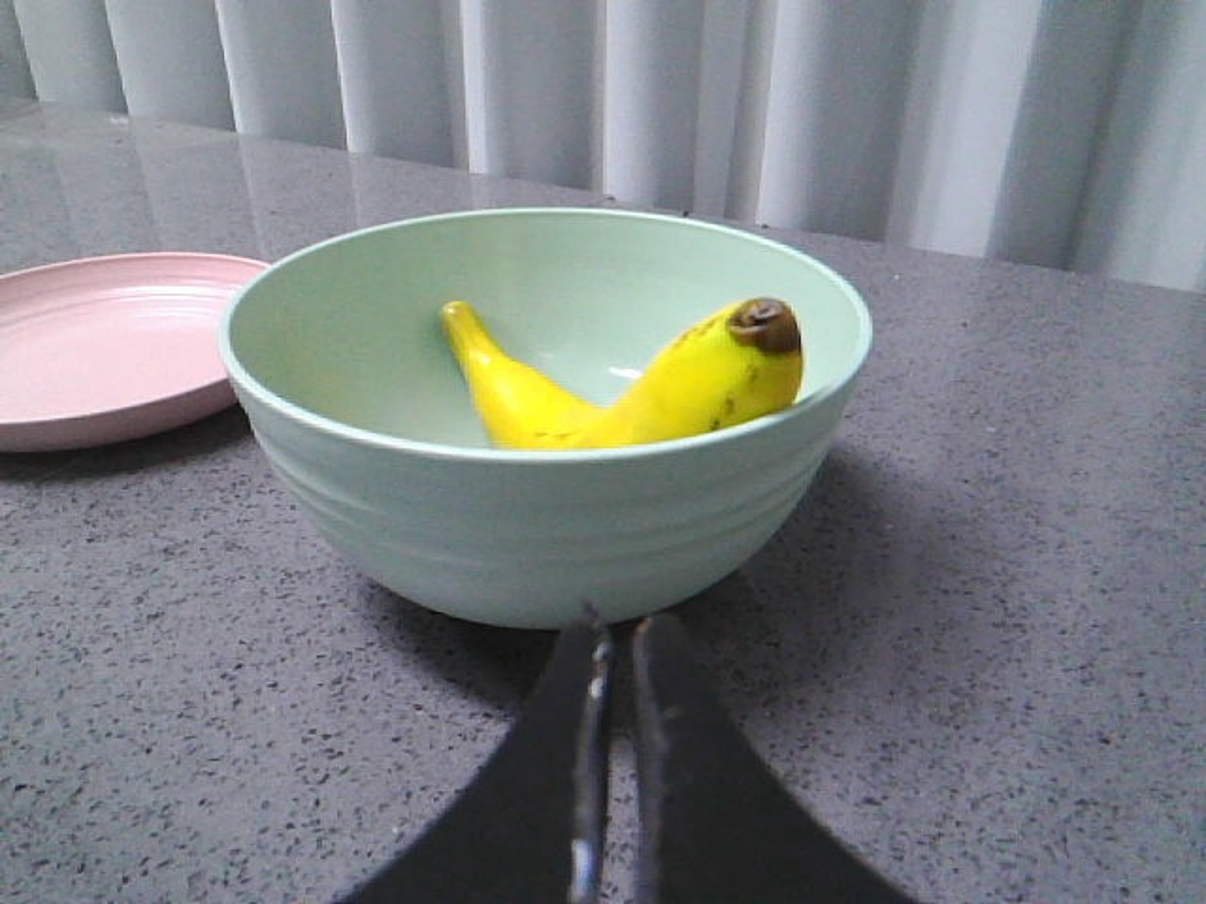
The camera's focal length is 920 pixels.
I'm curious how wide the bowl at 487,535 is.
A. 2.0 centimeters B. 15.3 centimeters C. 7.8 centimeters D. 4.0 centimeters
B
